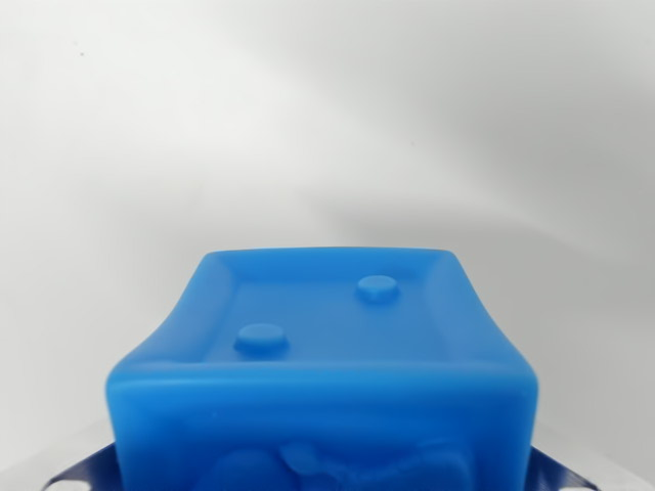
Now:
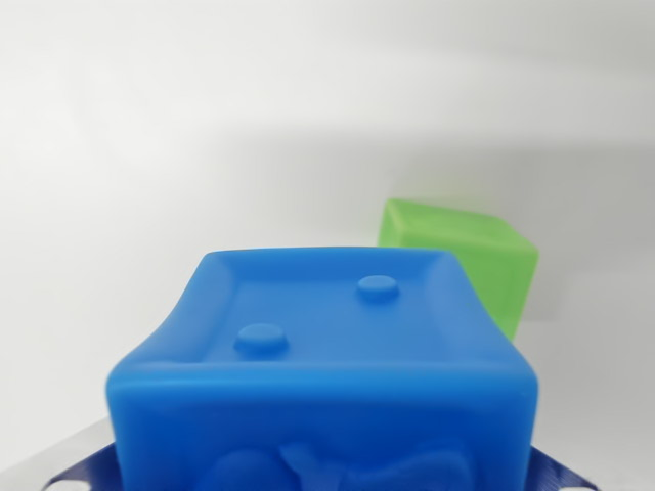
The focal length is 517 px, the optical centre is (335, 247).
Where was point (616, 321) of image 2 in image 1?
out of view
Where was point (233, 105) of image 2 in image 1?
out of view
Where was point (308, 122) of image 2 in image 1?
out of view
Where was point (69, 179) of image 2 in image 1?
out of view
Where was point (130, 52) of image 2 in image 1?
out of view
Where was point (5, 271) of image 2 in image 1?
out of view
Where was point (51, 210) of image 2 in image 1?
out of view
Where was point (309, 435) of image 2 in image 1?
moved
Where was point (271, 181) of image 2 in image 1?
out of view
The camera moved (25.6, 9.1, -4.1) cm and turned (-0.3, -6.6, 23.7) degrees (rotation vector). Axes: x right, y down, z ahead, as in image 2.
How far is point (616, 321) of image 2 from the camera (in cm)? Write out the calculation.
In image 1: out of view, so can't triangulate
Estimated depth ~ 25.8 cm
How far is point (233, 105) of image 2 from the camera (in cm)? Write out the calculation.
In image 1: out of view, so can't triangulate
Estimated depth ~ 23.0 cm
